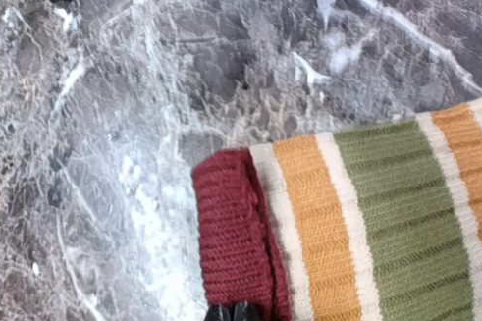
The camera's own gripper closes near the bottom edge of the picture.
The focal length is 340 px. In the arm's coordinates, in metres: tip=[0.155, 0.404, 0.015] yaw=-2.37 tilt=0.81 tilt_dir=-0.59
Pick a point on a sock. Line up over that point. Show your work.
Sock: at (373, 241)
Where the gripper would land: (236, 316)
Offset right in the image ≈ 0.044 m
Offset up in the image ≈ 0.023 m
Image right, in the arm's axes = (cos(yaw), sin(yaw)) = (cos(-2.37), sin(-2.37)) = (-0.717, -0.697)
Image up, in the arm's axes = (-sin(yaw), cos(yaw)) = (0.697, -0.717)
Move = offset right * image right + offset up * image up = 0.044 * (-0.717, -0.697) + 0.023 * (0.697, -0.717) = (-0.016, -0.047) m
New position = tip + move = (0.155, 0.404) + (-0.016, -0.047) = (0.139, 0.357) m
Distance to move = sqrt((-0.016)^2 + (-0.047)^2) = 0.050 m
Lined up before the move (within 0.02 m)? 0.050 >= 0.02, so no
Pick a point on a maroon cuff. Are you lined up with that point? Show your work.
Maroon cuff: at (241, 257)
Where the gripper would land: (236, 316)
Offset right in the image ≈ 0.005 m
Offset up in the image ≈ 0.019 m
Image right, in the arm's axes = (cos(yaw), sin(yaw)) = (cos(-2.37), sin(-2.37)) = (-0.717, -0.697)
Image up, in the arm's axes = (-sin(yaw), cos(yaw)) = (0.697, -0.717)
Move = offset right * image right + offset up * image up = 0.005 * (-0.717, -0.697) + 0.019 * (0.697, -0.717) = (0.010, -0.017) m
New position = tip + move = (0.155, 0.404) + (0.010, -0.017) = (0.165, 0.387) m
Distance to move = sqrt(0.010^2 + (-0.017)^2) = 0.01972 m
Lined up (within 0.02 m)? 0.01972 < 0.02, so yes
